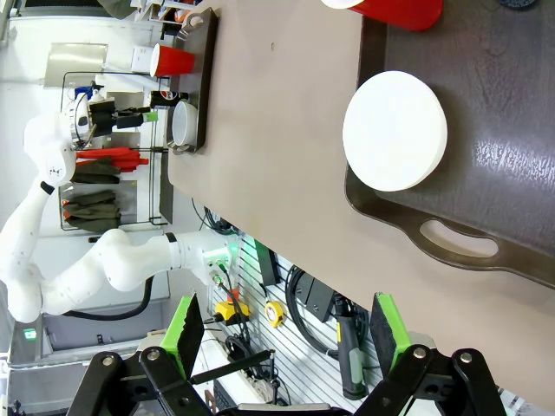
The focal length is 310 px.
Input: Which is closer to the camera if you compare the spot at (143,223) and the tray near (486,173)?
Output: the tray near (486,173)
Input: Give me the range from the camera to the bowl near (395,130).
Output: 26.9 cm
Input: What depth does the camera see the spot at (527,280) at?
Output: 21.8 cm
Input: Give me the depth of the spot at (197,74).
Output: 79.2 cm
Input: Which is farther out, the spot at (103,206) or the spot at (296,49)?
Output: the spot at (103,206)
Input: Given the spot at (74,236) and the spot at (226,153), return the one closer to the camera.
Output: the spot at (226,153)
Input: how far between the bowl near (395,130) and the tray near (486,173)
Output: 9.7 cm
